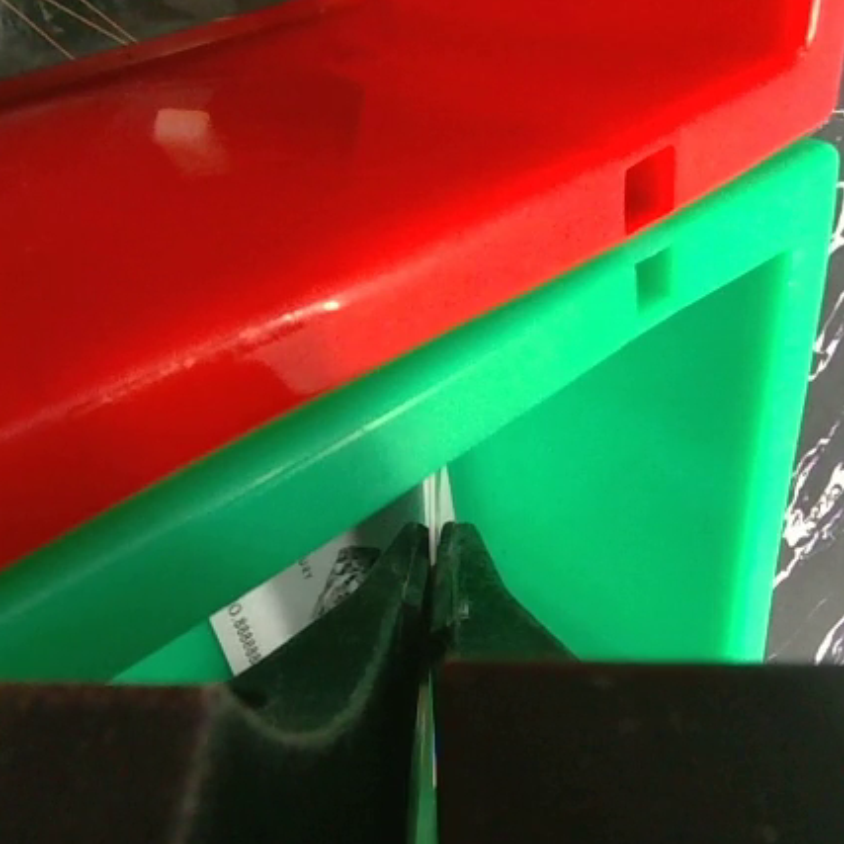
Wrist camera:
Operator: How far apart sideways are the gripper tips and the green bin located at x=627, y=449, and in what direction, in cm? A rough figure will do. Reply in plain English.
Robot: Measured sideways from the fingers, the position of the green bin located at x=627, y=449 is 3 centimeters to the right.
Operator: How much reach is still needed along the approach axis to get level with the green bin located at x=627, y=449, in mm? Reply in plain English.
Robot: To be level with the green bin located at x=627, y=449, the gripper must still advance 8 millimeters.
